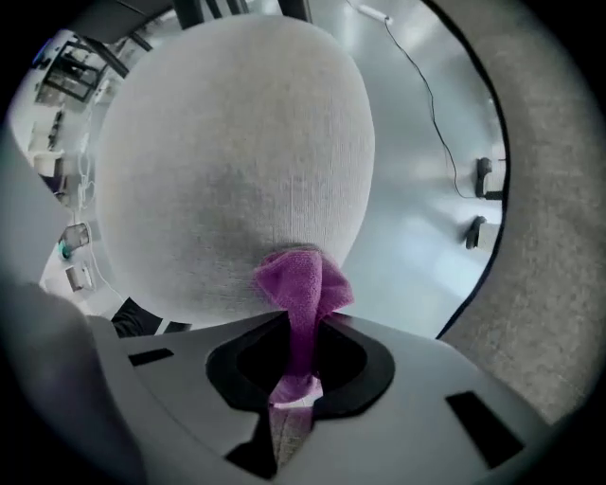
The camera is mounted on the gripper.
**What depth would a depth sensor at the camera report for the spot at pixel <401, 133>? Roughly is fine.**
479 millimetres

